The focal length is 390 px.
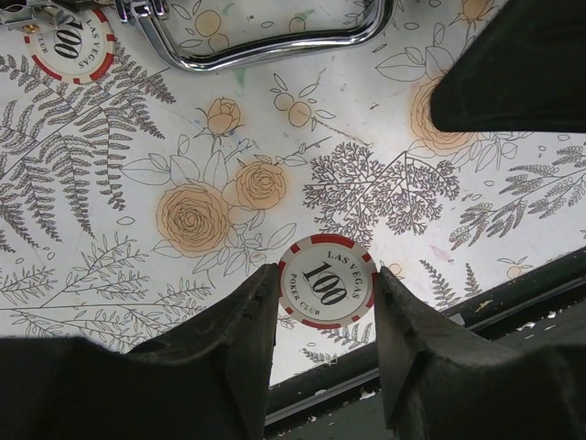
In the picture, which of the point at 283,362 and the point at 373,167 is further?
the point at 283,362

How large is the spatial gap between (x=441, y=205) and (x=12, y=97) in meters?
0.228

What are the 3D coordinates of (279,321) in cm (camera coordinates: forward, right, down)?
(23.4, -0.7, 6.0)

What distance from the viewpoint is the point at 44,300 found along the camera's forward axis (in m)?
0.234

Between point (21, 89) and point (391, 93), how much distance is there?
18.4 cm

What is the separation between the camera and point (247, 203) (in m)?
0.218

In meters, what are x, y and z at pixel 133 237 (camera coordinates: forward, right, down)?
(0.223, -0.087, 0.010)

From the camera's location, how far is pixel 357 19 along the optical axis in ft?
0.634

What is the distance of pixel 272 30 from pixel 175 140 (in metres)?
0.074

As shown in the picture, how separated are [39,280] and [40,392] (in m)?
0.231

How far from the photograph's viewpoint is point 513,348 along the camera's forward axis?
235 mm

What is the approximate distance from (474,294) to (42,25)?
267 mm

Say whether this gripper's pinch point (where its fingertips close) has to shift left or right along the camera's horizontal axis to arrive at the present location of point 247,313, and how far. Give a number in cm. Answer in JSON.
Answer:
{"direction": "left", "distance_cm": 2.3}

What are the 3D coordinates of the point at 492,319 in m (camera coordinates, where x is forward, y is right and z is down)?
(0.237, 0.126, 0.063)

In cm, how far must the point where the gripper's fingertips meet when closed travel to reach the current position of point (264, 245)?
8.0

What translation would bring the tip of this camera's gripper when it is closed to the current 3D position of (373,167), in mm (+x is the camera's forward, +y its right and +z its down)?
(63, 31, -49)

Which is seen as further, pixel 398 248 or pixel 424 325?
pixel 398 248

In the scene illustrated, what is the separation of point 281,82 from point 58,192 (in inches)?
5.15

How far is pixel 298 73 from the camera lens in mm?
200

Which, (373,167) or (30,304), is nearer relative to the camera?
(373,167)

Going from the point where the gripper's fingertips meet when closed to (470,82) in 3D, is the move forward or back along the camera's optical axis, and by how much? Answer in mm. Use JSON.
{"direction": "back", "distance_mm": 43}

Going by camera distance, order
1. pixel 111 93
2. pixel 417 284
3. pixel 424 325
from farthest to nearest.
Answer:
pixel 417 284 > pixel 111 93 > pixel 424 325

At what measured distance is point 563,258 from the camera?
22.3cm

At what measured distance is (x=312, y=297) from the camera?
15.3 centimetres

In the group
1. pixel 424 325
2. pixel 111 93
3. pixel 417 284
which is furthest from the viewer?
pixel 417 284

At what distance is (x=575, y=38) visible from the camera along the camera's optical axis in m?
0.086

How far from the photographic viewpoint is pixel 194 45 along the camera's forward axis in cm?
19.8
